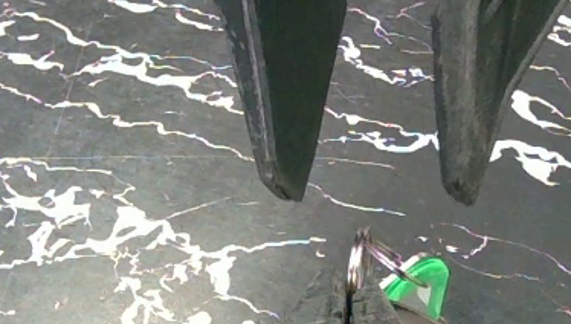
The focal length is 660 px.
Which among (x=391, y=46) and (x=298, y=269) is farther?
(x=391, y=46)

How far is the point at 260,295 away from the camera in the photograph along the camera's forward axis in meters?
0.275

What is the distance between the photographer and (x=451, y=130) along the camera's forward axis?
130 millimetres

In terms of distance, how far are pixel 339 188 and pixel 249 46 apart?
0.567 ft

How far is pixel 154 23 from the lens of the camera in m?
0.412

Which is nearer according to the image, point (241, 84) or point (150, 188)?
point (241, 84)

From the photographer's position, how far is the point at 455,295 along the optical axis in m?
0.268

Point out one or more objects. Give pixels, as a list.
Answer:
- thin silver keyring (358, 252)

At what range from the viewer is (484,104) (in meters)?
0.134

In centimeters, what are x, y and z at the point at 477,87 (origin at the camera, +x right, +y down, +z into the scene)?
(3.8, -1.5, 12.9)

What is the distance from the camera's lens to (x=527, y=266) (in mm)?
276

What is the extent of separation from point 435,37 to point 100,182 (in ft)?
0.753

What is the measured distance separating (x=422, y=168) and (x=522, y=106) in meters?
0.075

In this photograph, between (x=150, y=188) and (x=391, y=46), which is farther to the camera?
(x=391, y=46)

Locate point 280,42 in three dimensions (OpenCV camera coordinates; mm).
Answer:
(-1, -27, 155)

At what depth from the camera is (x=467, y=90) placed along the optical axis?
0.417 ft

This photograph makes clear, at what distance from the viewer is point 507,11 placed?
5.83 inches

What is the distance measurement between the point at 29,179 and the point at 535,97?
26.2 cm
